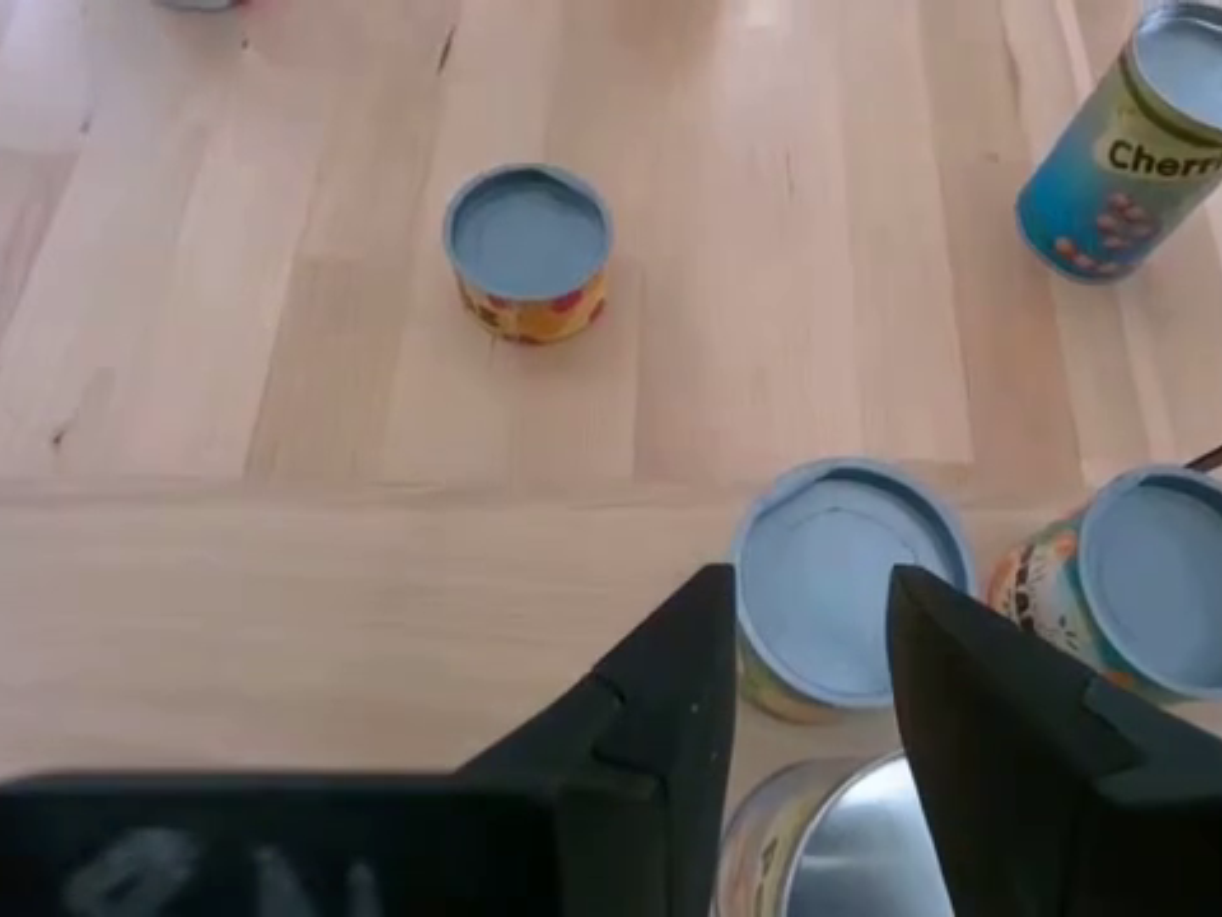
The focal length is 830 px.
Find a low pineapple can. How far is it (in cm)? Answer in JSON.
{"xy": [530, 217], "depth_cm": 32.5}
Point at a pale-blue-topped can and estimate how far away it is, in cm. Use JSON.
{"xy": [1192, 100], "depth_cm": 30.5}
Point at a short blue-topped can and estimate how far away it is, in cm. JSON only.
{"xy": [1151, 584], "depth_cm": 22.3}
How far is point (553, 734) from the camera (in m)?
0.060
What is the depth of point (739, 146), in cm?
38.9
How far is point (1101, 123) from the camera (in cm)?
32.9
